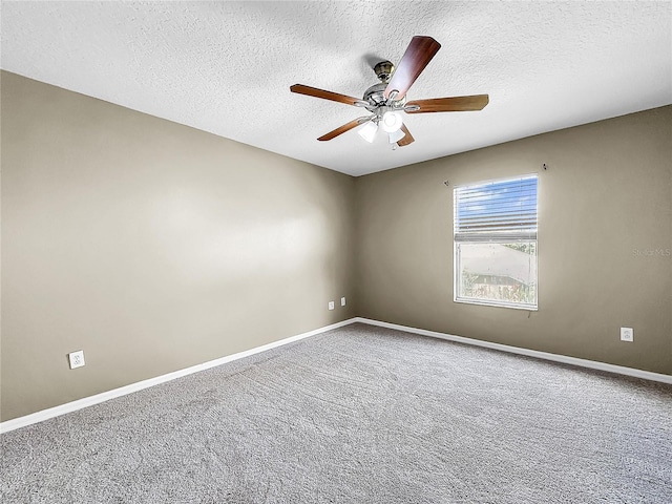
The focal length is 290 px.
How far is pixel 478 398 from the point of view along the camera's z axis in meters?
2.37

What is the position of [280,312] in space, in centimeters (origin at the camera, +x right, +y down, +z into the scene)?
(-72, 79, 381)

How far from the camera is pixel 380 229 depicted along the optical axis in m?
4.62

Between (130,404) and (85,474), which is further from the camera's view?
(130,404)

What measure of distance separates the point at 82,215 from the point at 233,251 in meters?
1.34

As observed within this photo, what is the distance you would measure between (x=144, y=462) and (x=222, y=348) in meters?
1.55

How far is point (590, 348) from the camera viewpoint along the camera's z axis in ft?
9.70

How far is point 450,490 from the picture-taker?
1.47 meters

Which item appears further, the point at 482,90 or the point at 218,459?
the point at 482,90

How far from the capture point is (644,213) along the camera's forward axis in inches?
106

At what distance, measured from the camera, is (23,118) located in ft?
6.86

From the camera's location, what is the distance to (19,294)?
2.06m

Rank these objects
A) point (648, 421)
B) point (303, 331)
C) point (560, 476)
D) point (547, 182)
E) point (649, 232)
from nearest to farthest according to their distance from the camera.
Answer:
point (560, 476) → point (648, 421) → point (649, 232) → point (547, 182) → point (303, 331)

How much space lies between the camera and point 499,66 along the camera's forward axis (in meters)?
2.01

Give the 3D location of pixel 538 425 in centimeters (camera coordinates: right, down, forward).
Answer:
(137, 118, 199)

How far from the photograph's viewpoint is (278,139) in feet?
10.8

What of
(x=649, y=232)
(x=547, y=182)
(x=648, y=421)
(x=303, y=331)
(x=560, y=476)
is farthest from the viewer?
(x=303, y=331)

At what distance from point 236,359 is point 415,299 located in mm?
2513

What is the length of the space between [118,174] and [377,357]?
3.07m

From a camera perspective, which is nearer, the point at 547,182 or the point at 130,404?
the point at 130,404

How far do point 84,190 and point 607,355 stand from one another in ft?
16.2

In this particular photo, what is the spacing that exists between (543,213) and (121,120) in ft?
13.9

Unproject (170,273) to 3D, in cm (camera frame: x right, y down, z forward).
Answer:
(-160, 21, 283)
